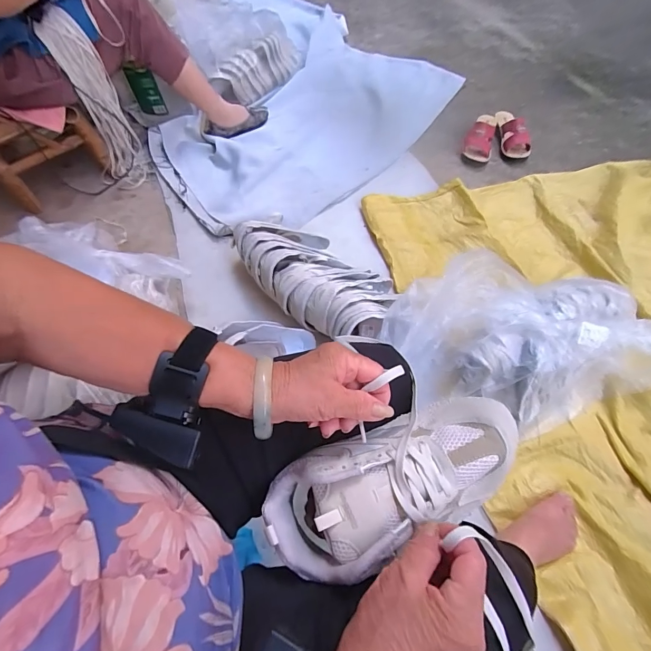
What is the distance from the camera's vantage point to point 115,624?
22.1 cm

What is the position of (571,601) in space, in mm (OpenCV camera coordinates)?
(396, 444, 614)

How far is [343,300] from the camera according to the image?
0.764m

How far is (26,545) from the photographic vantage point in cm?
17.5

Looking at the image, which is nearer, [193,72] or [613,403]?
[613,403]

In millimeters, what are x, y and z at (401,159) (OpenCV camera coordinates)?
(240, -527, 1209)

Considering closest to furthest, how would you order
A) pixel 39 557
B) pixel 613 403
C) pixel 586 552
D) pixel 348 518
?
pixel 39 557 → pixel 348 518 → pixel 586 552 → pixel 613 403

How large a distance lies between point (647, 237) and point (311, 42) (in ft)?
4.274

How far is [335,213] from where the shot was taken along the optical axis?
3.533ft

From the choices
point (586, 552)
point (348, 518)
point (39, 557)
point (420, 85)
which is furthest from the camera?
point (420, 85)

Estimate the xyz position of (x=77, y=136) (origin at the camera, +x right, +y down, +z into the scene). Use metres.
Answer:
(-0.694, -0.530, 1.067)

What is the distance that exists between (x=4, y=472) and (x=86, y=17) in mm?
1210

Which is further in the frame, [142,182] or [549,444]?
[142,182]

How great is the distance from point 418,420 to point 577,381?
57.3 centimetres

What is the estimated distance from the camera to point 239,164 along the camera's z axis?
111.6cm

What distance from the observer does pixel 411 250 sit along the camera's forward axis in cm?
95.4

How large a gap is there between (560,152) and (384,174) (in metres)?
0.592

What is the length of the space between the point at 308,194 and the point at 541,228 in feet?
2.126

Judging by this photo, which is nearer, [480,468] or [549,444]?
[480,468]

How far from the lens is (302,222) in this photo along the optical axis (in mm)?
1058

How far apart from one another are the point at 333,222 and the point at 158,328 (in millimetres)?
842

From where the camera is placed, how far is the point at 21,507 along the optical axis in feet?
0.592

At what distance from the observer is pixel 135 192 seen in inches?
46.01
